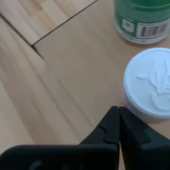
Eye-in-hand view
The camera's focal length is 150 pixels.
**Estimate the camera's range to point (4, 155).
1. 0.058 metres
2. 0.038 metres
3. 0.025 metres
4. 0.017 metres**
2. 0.038 metres

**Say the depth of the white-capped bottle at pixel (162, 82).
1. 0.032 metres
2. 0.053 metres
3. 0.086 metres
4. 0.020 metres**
3. 0.086 metres

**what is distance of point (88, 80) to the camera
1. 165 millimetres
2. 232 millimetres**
1. 165 millimetres

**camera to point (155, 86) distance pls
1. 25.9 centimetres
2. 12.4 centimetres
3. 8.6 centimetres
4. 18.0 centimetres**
3. 8.6 centimetres

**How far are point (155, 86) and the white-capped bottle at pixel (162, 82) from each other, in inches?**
0.2 inches

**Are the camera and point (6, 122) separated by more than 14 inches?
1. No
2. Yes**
1. No

